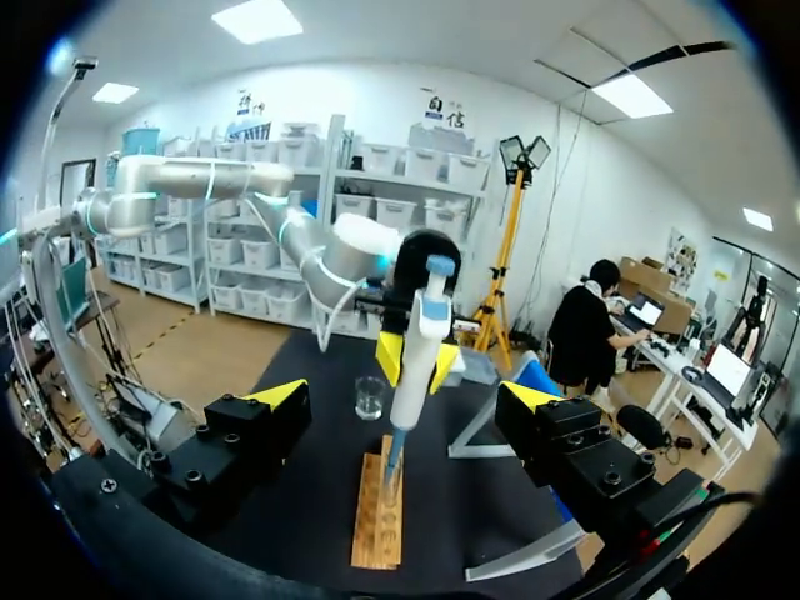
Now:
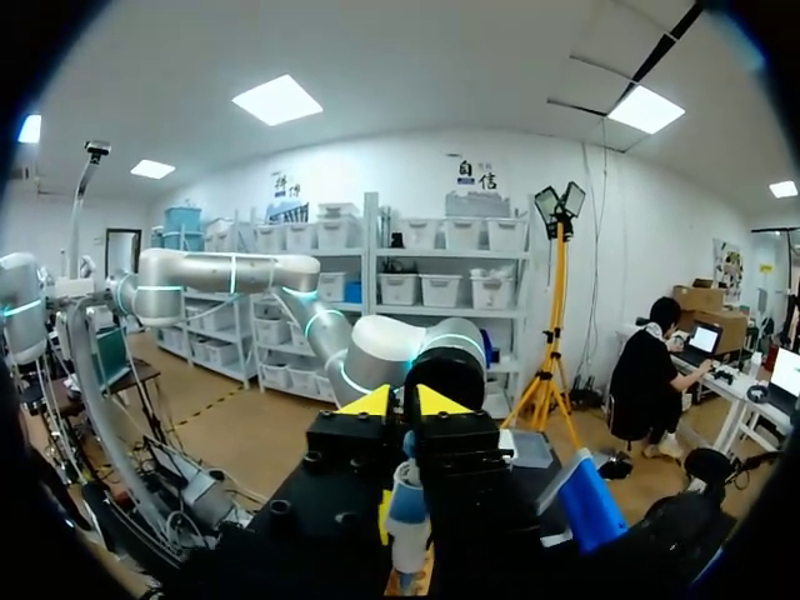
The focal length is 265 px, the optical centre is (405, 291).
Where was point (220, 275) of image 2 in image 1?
[199, 180]
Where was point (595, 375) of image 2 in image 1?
[535, 321]
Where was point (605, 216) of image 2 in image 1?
[567, 176]
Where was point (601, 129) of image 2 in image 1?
[582, 98]
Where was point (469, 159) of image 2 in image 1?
[441, 96]
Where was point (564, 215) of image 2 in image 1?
[526, 164]
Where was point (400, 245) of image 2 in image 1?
[360, 168]
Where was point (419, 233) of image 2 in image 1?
[380, 158]
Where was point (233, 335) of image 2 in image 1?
[185, 258]
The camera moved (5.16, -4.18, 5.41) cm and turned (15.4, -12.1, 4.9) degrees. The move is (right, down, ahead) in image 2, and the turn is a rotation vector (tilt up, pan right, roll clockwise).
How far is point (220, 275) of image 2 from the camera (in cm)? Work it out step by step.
Match in image 1: (199, 180)
Lens distortion: too large to triangulate
Estimated depth ≈ 50.7 cm
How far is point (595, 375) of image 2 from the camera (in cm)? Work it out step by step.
Match in image 1: (535, 321)
Lens distortion: too large to triangulate
Estimated depth ≈ 208.9 cm
